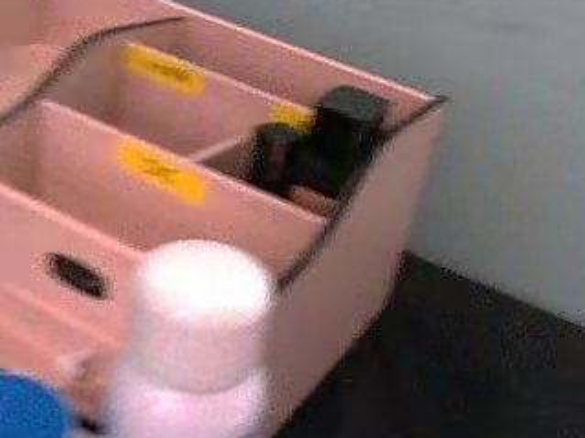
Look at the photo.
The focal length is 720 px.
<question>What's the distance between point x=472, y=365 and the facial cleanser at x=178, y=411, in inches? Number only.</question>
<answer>10.4</answer>
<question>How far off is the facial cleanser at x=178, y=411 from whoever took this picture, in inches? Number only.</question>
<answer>7.2</answer>
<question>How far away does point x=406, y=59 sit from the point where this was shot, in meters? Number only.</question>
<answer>0.485</answer>
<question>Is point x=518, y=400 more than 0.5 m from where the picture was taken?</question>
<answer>No.</answer>
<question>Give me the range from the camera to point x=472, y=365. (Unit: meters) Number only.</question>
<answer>0.409</answer>
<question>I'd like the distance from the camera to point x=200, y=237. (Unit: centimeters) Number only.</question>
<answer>34.0</answer>
